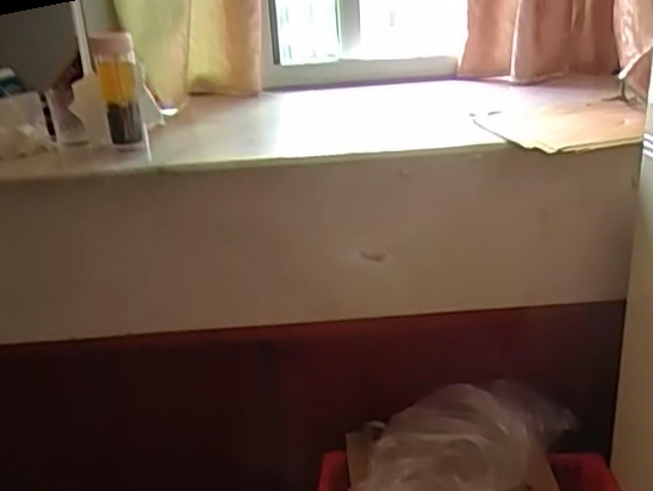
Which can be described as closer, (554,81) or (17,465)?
(17,465)

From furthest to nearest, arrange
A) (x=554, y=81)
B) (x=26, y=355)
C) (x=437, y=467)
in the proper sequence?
(x=554, y=81) > (x=26, y=355) > (x=437, y=467)

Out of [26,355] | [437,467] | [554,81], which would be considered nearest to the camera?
[437,467]

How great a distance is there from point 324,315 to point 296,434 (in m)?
0.211

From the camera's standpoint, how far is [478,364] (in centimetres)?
112.8

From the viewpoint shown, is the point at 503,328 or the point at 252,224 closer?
the point at 252,224

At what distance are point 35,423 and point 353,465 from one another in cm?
53.5

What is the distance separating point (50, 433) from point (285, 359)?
0.427 meters

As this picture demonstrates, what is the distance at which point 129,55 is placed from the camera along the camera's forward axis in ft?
3.109

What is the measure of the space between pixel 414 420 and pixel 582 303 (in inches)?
15.10

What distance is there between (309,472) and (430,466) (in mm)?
272

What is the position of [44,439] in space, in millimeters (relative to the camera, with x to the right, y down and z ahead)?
(-473, 325, 1156)

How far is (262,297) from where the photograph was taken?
1133 mm

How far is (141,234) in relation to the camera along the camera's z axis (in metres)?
1.085

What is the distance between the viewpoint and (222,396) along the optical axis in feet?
3.694

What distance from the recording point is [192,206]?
1044mm

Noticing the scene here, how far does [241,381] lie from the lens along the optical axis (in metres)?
1.113

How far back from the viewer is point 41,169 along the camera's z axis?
103.5cm

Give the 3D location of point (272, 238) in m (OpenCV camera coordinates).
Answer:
(-0.083, -0.010, 1.057)

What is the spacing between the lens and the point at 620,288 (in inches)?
47.64

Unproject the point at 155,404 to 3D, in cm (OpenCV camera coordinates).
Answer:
(-28.2, 26.2, 113.4)

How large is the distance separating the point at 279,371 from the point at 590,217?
0.566m

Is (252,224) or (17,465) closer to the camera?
(252,224)
